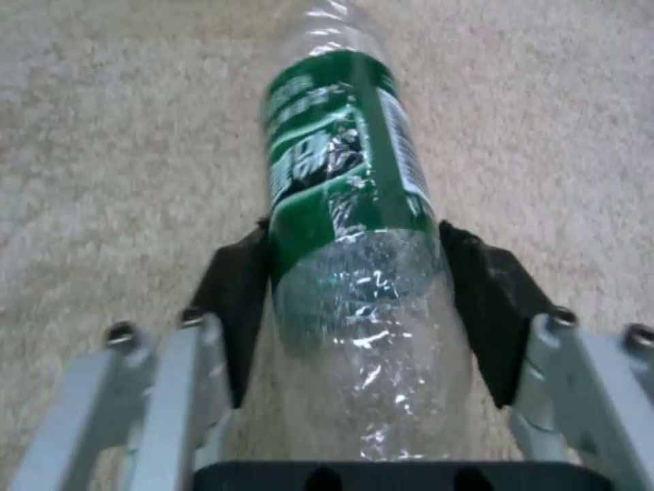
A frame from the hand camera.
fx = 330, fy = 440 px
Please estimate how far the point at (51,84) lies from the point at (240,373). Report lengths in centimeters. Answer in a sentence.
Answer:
Taking depth into account, the point at (51,84) and the point at (240,373) are 16.5 centimeters apart.
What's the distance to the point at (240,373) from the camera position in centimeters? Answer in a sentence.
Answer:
The distance between the lens and the point at (240,373) is 8.8 centimeters.
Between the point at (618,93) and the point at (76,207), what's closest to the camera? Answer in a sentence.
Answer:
The nearer to the camera, of the point at (618,93) and the point at (76,207), is the point at (76,207).
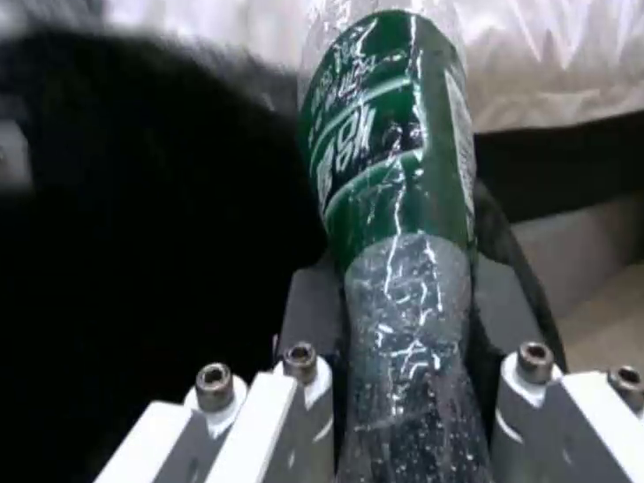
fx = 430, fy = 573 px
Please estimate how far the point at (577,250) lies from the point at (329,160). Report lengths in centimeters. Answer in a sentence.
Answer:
Taking depth into account, the point at (577,250) and the point at (329,160) are 83.5 centimeters apart.
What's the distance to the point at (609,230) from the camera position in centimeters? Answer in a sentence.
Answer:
The distance between the lens and the point at (609,230) is 87.7 centimeters.
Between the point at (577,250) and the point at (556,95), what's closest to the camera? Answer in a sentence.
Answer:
The nearer to the camera, of the point at (577,250) and the point at (556,95), is the point at (556,95).
